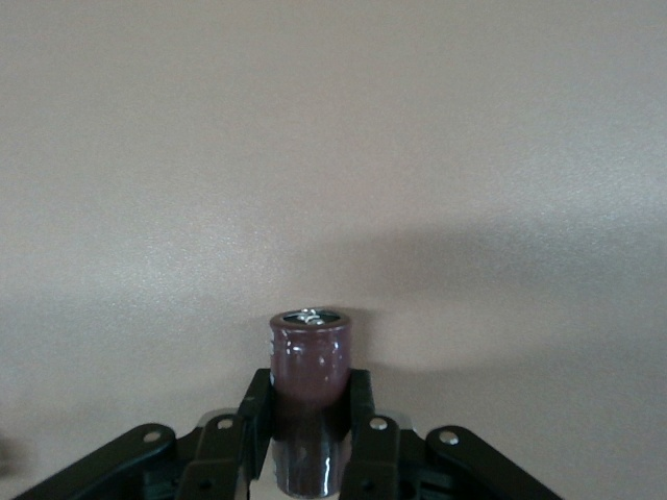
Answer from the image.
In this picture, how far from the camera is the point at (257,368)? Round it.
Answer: Approximately 17 cm.
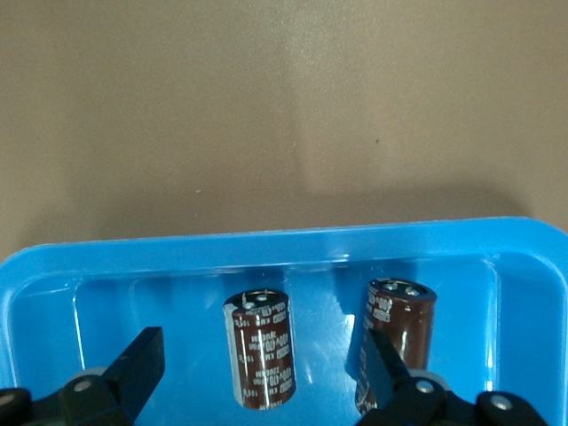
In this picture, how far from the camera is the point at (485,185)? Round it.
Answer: Approximately 17 cm.
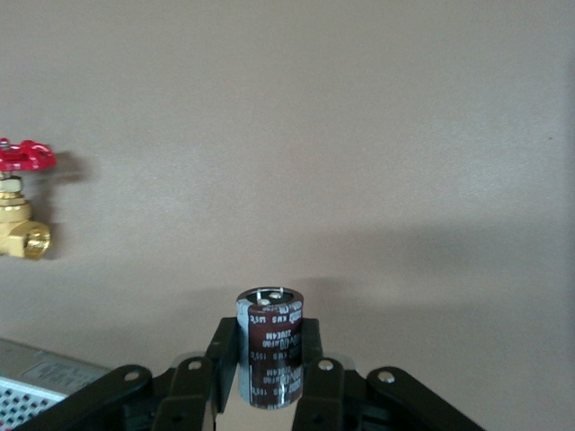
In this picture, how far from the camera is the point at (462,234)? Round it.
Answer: Approximately 23 cm.
